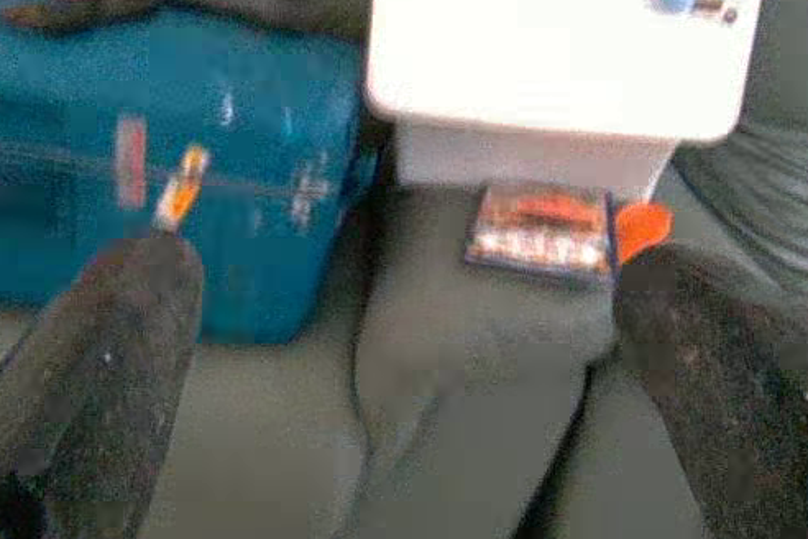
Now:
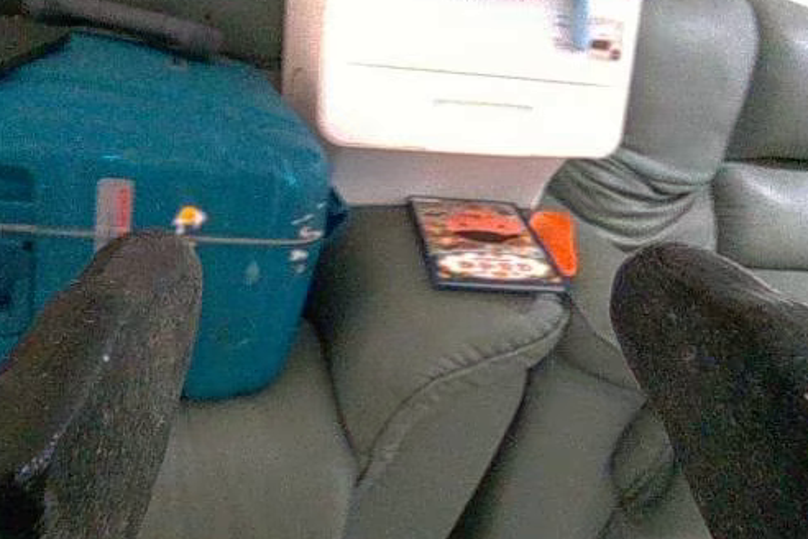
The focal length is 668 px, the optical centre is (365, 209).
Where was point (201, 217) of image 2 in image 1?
[205, 161]
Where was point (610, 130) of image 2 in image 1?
[720, 108]
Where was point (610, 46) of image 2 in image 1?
[721, 7]
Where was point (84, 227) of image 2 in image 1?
[106, 158]
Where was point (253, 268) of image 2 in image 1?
[256, 216]
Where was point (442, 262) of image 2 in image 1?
[480, 238]
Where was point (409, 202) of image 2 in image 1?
[489, 182]
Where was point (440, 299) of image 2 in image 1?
[467, 276]
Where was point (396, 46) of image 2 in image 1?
[450, 12]
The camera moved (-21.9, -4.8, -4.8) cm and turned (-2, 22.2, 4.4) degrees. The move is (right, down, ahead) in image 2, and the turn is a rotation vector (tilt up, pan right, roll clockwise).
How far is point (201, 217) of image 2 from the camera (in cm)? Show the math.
Match in image 1: (205, 161)
Lens distortion: small
Without the rotation = (205, 161) rotated by (2, -22.2, -4.4) degrees = (-121, 152)
Parallax in x = -121 - 201 = -322 px
Pixels from centre = -121 - 365 = -486 px
Depth = (focal length * move right - pixels from centre * move ahead) / parallax = (668 * (-21.9) - (-486) * (-4.8)) / (-322) = (-14629.2 - 2332.8) / (-322) = -16962 / (-322) = 52.7 cm
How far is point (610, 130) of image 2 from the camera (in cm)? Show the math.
Match in image 1: (720, 108)
Lens distortion: small
Without the rotation = (720, 108) rotated by (2, -22.2, -4.4) degrees = (426, 82)
Parallax in x = 426 - 610 = -184 px
Pixels from centre = 426 - 365 = 61 px
Depth = (focal length * move right - pixels from centre * move ahead) / parallax = (668 * (-21.9) - 61 * (-4.8)) / (-184) = (-14629.2 - (-292.8)) / (-184) = -14336.4 / (-184) = 77.9 cm
